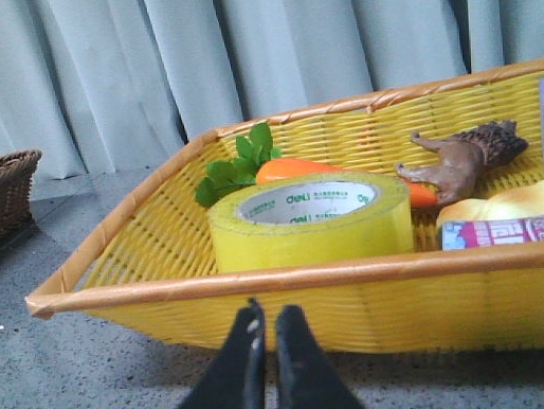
As seen in the photo, which lies farther from the camera: the spot at (236, 384) or the spot at (17, 371)? spot at (17, 371)
As seen in the photo, which lies farther from the camera: the spot at (56, 102) or the spot at (542, 60)? spot at (56, 102)
As seen in the photo, which lies farther from the camera: the spot at (519, 298) or the spot at (302, 1)? spot at (302, 1)
what is distance of the spot at (1, 164) to the camera
Give it in inches. No need to be exact. 23
I need the actual distance from the spot at (1, 164) to the spot at (302, 1), not the on-screen one. Give it in inches. No need to be exact. 15
how far is the spot at (236, 384) from the spot at (56, 102) in real life
Give it in inches. No need to be exact. 27
